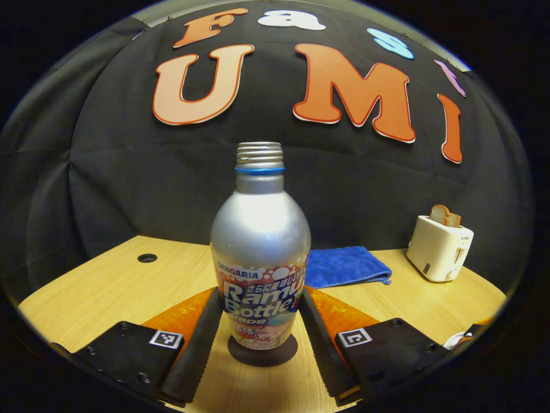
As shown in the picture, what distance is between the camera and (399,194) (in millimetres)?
470

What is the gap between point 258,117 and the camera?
16.25 inches

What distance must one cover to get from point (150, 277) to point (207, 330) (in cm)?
35.4

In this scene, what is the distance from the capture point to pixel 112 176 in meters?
0.429

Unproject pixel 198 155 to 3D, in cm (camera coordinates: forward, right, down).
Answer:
(43.8, -20.0, -15.4)

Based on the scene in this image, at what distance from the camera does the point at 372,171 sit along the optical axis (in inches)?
17.34

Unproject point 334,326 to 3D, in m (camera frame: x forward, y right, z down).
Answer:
(0.077, 0.035, 0.074)

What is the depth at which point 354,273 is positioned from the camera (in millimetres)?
372

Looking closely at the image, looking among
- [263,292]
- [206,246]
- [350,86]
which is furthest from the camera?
[206,246]

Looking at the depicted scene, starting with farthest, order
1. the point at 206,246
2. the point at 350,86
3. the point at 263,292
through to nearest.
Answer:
1. the point at 206,246
2. the point at 350,86
3. the point at 263,292

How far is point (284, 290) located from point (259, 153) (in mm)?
87

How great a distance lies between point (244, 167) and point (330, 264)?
1.306 feet

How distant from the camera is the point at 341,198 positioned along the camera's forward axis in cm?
46.0

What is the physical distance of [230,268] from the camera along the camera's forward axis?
0.090 m

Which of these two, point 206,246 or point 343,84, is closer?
point 343,84

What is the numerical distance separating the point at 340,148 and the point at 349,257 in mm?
316

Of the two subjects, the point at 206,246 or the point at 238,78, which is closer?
the point at 238,78

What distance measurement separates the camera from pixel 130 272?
317 mm

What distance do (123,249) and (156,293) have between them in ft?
0.907

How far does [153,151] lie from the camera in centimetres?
42.2

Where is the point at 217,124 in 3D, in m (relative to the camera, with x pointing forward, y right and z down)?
(0.413, -0.144, -0.242)

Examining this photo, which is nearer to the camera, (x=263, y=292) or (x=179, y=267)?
(x=263, y=292)

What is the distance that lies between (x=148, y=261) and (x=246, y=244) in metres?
0.453
